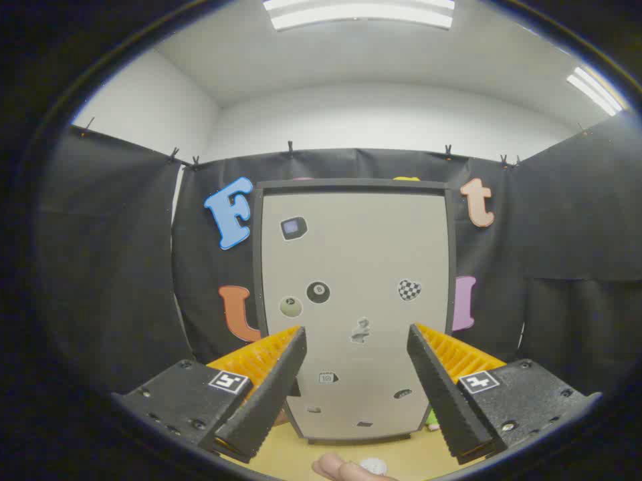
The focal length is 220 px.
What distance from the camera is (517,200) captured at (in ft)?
2.41

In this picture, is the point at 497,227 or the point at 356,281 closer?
the point at 356,281

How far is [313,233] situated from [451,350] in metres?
0.32

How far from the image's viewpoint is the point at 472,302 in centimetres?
79.9

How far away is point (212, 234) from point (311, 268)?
0.74 meters

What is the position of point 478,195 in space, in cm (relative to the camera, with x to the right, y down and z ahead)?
(77.0, -26.7, 83.8)

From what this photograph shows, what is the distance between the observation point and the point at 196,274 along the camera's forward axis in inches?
35.03

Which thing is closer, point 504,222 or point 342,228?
point 342,228

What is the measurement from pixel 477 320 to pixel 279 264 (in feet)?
3.29

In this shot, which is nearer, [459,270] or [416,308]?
[416,308]

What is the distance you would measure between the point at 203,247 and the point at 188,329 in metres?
0.49

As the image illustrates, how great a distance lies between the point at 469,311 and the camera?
0.79 m

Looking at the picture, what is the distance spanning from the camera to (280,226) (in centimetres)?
39.3

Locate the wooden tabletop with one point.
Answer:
(293,457)

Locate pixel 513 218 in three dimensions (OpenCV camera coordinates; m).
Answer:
(0.977, -0.141, 0.766)

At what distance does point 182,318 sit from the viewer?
854mm

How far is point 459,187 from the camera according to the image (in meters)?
0.86

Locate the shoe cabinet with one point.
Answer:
(352, 306)

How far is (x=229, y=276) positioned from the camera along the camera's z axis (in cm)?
88.3
